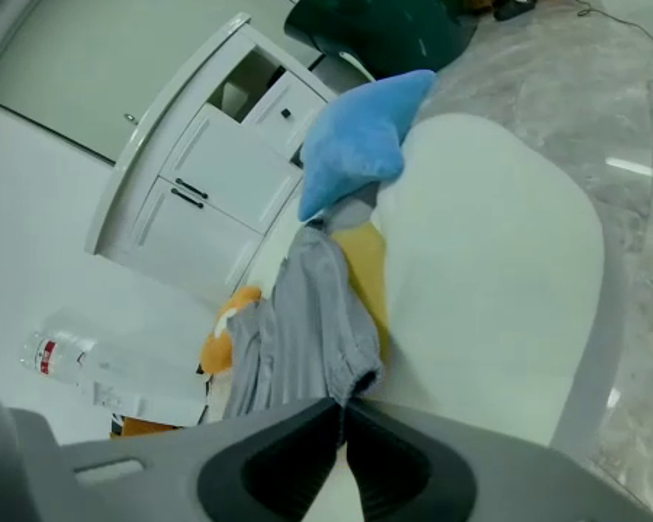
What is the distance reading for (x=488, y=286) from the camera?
0.16 meters

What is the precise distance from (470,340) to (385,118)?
0.34 m

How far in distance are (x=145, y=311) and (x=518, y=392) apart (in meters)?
1.62

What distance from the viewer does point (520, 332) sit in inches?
5.25

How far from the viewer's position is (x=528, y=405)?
10.9 cm

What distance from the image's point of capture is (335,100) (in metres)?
0.38

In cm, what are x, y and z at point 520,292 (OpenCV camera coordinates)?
(16.0, 2.1, 14.3)

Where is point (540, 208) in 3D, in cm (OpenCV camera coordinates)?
(18.7, -5.5, 14.5)

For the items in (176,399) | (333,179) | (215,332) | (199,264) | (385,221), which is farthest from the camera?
(176,399)

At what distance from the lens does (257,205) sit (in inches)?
32.73

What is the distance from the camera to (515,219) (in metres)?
0.16

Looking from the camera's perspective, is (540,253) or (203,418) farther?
(203,418)

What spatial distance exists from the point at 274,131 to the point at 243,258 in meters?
0.50

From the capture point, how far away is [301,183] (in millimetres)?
881

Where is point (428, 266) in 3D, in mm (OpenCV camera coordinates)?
(106, 3, 215)

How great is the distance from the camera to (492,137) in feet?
0.68

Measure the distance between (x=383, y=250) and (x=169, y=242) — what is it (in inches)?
30.65

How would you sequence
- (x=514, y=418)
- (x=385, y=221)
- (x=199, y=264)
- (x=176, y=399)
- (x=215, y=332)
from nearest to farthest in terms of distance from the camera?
(x=514, y=418), (x=385, y=221), (x=215, y=332), (x=199, y=264), (x=176, y=399)

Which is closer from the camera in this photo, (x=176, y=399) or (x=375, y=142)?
(x=375, y=142)

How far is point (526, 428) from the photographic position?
0.335 ft

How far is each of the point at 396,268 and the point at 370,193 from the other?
226mm

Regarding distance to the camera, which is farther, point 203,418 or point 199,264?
point 203,418

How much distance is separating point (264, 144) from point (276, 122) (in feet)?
0.31
